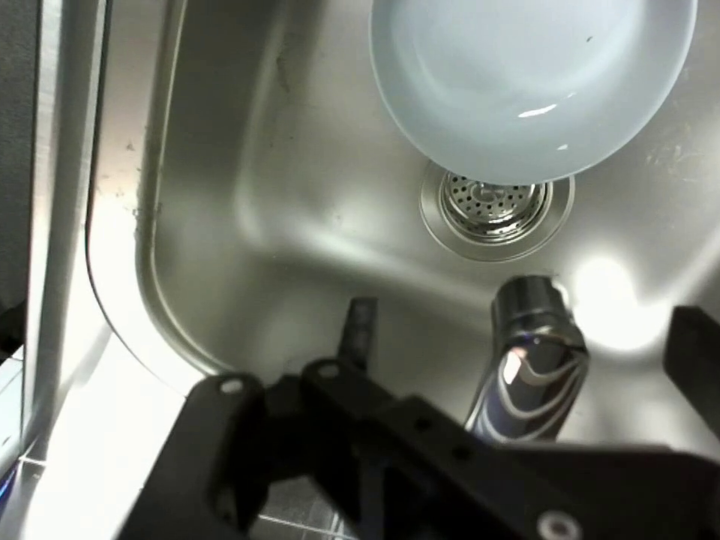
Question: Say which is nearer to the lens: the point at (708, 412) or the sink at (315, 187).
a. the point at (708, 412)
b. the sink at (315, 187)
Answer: a

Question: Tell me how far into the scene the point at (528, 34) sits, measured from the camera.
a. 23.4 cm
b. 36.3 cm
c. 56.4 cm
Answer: b

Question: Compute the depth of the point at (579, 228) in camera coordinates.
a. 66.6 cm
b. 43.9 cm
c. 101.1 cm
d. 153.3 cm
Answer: b

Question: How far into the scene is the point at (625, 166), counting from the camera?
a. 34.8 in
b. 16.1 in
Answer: b

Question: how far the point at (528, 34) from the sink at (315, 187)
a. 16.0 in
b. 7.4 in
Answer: b

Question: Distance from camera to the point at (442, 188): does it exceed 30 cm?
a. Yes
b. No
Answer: a

